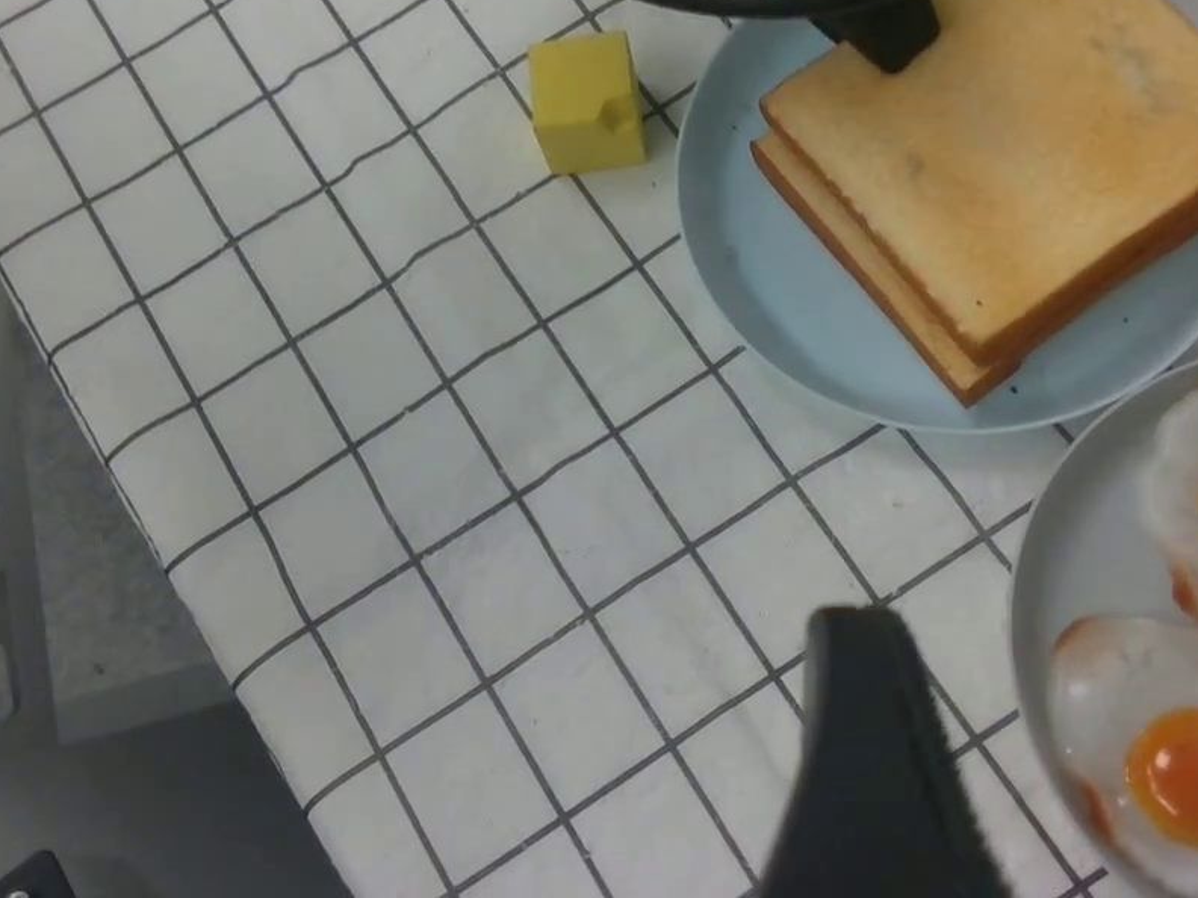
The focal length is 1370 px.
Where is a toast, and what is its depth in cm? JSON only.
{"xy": [1012, 159], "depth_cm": 42.6}
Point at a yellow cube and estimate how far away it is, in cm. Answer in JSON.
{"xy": [589, 129], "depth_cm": 47.4}
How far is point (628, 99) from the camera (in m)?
0.474
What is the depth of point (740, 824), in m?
0.417
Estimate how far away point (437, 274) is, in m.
0.496
